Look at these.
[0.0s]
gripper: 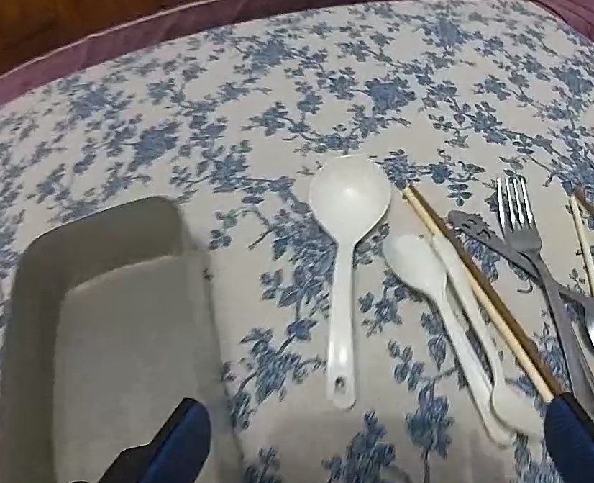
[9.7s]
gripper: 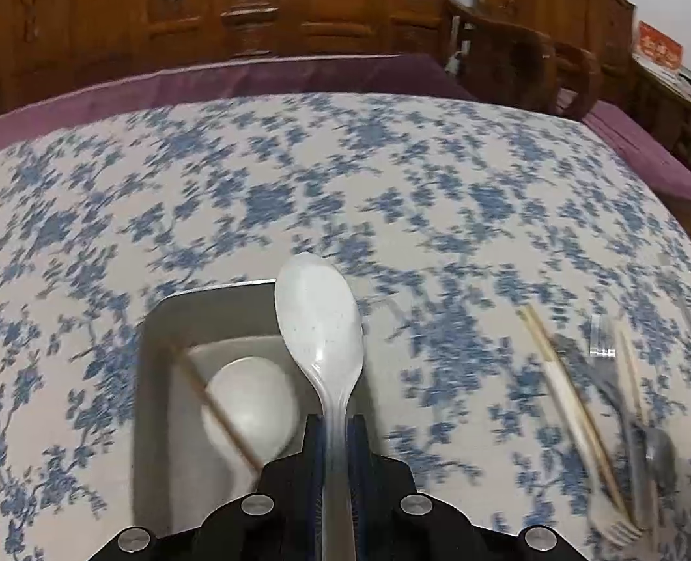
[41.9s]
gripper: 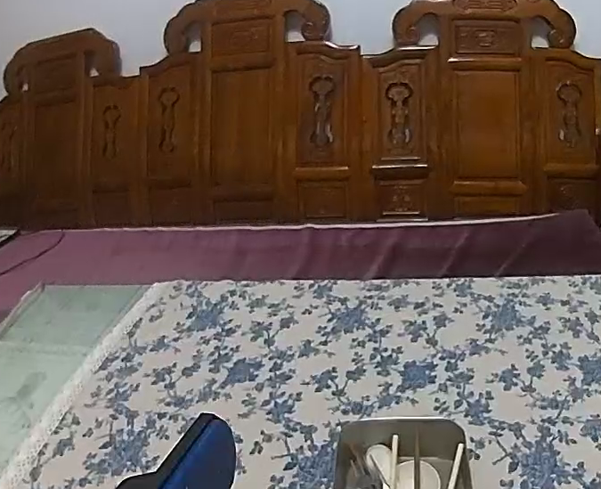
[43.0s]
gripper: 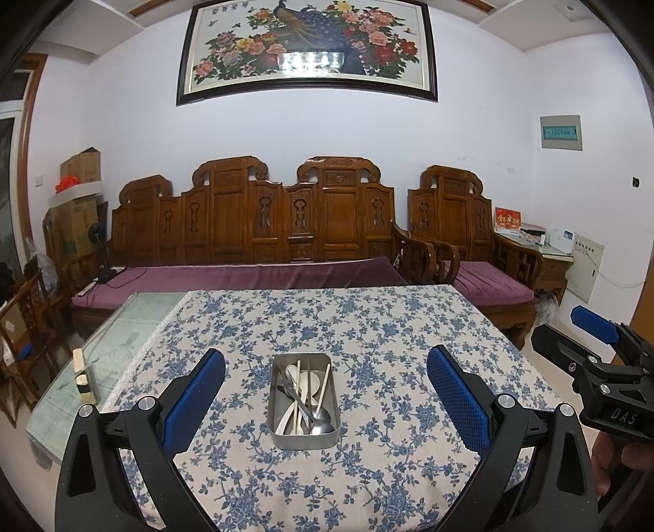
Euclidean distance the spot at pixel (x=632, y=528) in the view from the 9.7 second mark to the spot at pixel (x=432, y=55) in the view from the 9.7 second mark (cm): 126.1
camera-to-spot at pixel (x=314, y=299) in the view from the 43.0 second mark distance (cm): 86.6
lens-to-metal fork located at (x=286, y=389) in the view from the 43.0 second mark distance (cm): 47.8
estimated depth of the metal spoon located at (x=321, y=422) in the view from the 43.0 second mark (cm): 41.2
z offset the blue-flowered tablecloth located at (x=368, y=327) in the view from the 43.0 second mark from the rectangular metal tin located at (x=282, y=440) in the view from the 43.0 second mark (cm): 36.6
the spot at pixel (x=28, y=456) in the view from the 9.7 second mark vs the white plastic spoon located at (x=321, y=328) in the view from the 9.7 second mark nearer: white plastic spoon located at (x=321, y=328) in the view from the 9.7 second mark
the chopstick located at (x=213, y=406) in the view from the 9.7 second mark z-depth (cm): 20.9
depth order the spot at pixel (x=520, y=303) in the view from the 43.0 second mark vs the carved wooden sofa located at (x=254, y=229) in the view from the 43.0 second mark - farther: carved wooden sofa located at (x=254, y=229) in the view from the 43.0 second mark
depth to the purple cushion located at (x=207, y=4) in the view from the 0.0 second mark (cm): 100.9
